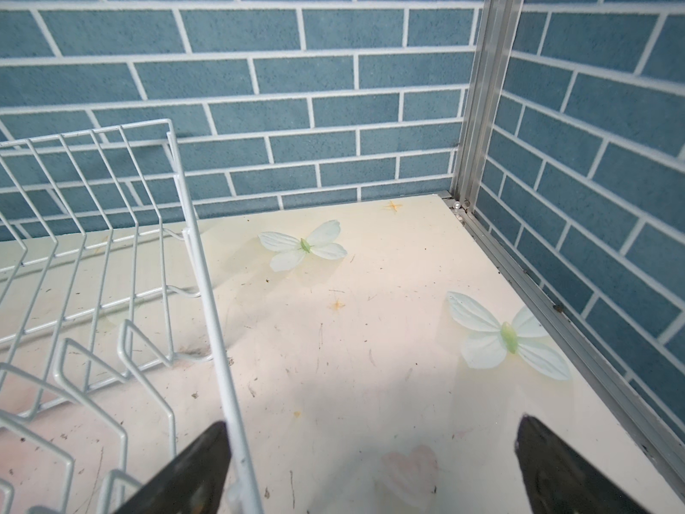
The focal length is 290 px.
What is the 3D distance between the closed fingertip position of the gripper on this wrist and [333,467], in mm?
116

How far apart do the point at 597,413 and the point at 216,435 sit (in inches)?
9.87

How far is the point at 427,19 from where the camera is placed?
0.356 meters

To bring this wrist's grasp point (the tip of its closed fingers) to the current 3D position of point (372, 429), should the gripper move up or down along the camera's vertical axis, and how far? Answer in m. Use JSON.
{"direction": "down", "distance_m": 0.058}

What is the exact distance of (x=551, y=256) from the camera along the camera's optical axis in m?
0.324

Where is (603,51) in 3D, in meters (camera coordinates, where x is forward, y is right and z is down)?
(0.241, 0.231, -0.171)

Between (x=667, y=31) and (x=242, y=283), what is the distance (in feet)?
1.326

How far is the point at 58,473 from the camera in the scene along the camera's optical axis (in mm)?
195

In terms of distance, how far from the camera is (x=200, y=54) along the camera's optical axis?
35.3 centimetres

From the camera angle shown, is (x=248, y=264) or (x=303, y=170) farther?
(x=303, y=170)

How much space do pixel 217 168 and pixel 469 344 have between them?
0.385 meters

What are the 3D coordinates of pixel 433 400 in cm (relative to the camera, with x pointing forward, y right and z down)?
(20.7, 6.8, 10.1)

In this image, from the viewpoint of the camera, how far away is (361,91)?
15.40 inches

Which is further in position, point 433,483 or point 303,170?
point 303,170

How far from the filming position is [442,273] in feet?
1.012

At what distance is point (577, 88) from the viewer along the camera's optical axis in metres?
0.268

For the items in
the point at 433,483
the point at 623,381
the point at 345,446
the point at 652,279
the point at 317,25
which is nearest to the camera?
the point at 433,483

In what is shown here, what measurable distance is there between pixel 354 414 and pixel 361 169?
339 millimetres

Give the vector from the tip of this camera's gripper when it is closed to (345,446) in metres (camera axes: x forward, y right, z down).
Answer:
(0.098, -0.006, 0.064)

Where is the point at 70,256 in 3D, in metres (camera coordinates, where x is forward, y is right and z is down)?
(0.376, -0.318, 0.001)

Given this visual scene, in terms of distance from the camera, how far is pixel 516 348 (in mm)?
233

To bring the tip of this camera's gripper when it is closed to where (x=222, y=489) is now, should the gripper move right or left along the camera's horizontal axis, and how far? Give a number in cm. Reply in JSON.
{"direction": "left", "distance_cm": 4.4}

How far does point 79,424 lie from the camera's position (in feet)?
0.716

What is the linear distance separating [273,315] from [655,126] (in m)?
0.350

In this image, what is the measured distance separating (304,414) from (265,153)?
33.0cm

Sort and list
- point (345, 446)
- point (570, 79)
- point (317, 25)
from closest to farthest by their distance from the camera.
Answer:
1. point (345, 446)
2. point (570, 79)
3. point (317, 25)

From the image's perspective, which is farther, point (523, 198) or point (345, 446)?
point (523, 198)
